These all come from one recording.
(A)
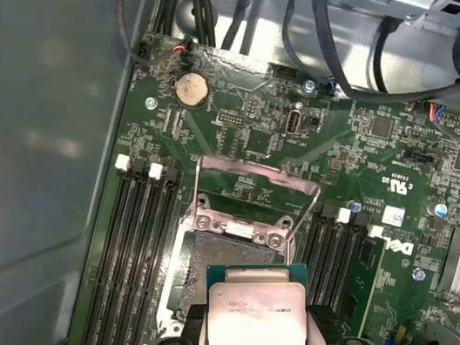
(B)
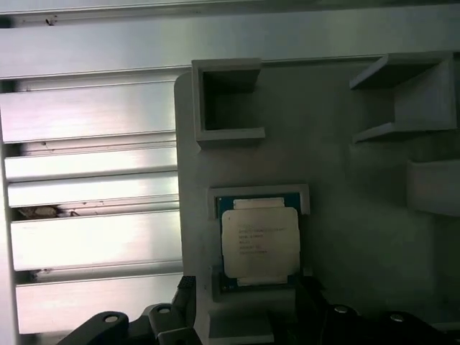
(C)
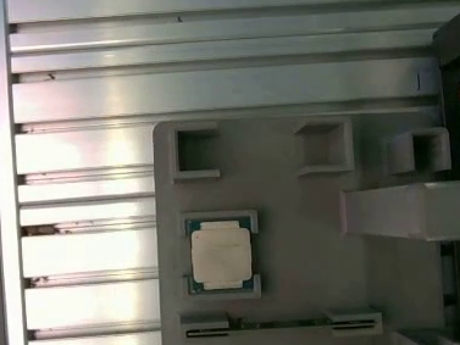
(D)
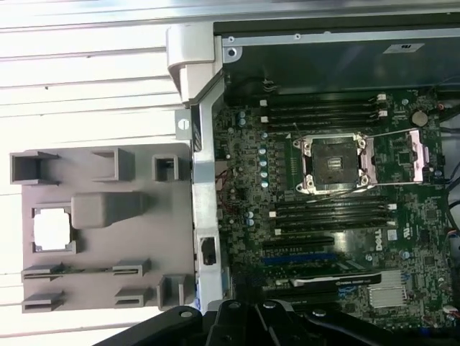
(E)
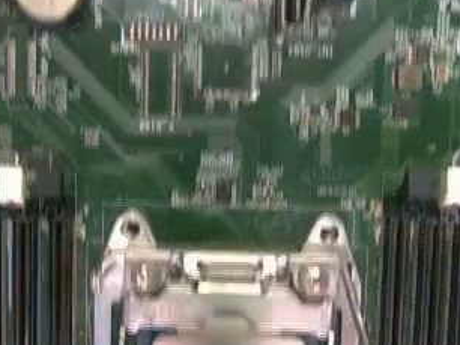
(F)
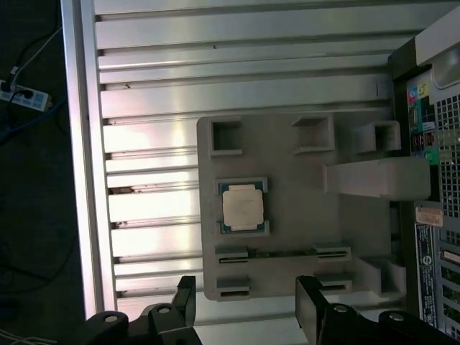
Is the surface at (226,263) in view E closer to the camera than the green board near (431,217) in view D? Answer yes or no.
Yes
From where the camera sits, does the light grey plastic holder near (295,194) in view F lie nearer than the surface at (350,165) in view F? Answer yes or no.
No
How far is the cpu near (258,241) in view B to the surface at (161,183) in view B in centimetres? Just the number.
6.9
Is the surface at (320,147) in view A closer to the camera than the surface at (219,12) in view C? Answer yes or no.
Yes
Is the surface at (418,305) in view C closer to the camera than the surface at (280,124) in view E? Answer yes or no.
No
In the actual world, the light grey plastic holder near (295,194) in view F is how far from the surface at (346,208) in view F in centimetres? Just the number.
6.1
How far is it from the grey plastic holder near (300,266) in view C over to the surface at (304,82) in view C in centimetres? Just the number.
14.3
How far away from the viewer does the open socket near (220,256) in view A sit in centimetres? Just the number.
21.8
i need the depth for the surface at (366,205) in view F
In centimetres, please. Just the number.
32.5
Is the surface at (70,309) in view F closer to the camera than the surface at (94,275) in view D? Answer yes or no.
No
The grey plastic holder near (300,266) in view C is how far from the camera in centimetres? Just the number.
36.9
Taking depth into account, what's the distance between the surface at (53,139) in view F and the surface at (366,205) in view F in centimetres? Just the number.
117.8
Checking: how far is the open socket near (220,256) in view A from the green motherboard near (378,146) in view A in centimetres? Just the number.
12.3
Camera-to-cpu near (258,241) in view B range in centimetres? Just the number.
15.7
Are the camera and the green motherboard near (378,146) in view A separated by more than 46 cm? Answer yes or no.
No
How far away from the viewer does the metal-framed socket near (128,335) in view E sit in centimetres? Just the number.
16.7
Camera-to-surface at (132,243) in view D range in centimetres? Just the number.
36.4
